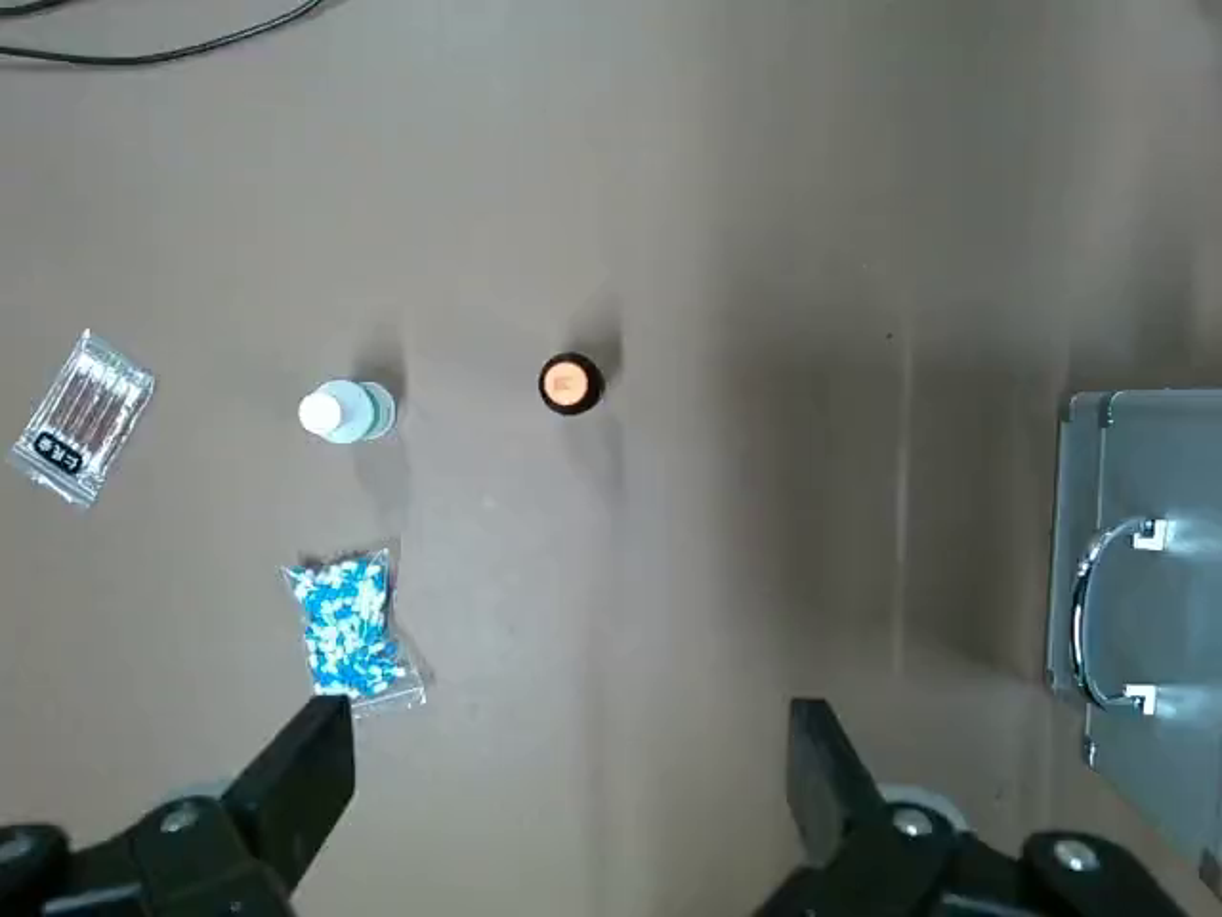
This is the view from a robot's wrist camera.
Rotate the picture so its right edge becomes the top. Is the dark vial near (569, 386) now below or above the speckled blue-white packet near (358, 627)?
above
Which way, right or left in the image, would the smooth round bottle near (348, 413) be shoved if the dark vial near (569, 386) were pushed straight into it?
left
If the photo is rotated 90 degrees clockwise, which ends up farther left: the speckled blue-white packet near (358, 627) or the dark vial near (569, 386)?
the speckled blue-white packet
If this photo were rotated 180 degrees, which side would the speckled blue-white packet near (358, 627) be on, right or left?
right
